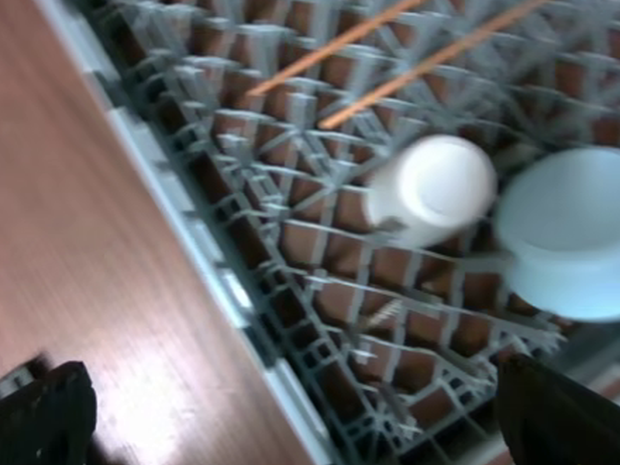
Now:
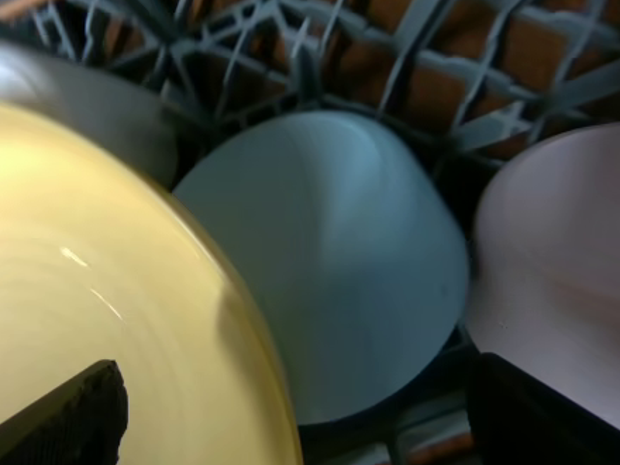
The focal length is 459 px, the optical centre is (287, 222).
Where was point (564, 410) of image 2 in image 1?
on the gripper
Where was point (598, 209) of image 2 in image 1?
out of view
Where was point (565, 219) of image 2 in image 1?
out of view
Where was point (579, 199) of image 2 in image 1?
out of view
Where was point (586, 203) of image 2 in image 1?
out of view
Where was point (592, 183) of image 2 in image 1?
out of view
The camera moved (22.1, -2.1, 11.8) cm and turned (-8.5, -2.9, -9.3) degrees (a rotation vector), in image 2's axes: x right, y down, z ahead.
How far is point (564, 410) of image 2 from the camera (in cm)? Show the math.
Match in image 1: it moves with the camera, so can't triangulate
Depth: about 6.7 cm
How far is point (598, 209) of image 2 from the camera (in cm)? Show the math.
Match in image 1: out of view, so can't triangulate
Depth: about 14.8 cm
